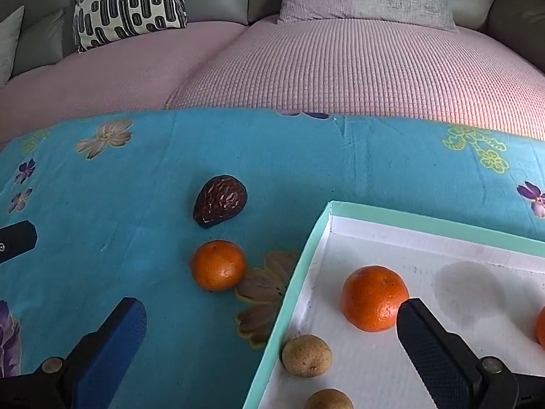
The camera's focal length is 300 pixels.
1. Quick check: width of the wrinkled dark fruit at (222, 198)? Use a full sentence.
The width of the wrinkled dark fruit at (222, 198) is 4.4 cm.
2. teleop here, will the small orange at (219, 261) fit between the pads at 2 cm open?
no
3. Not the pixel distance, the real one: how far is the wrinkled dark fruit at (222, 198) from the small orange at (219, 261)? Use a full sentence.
The segment joining the wrinkled dark fruit at (222, 198) and the small orange at (219, 261) has a length of 5.4 cm.
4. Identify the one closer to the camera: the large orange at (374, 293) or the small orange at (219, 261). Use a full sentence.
Of the large orange at (374, 293) and the small orange at (219, 261), nearest the camera position is the large orange.
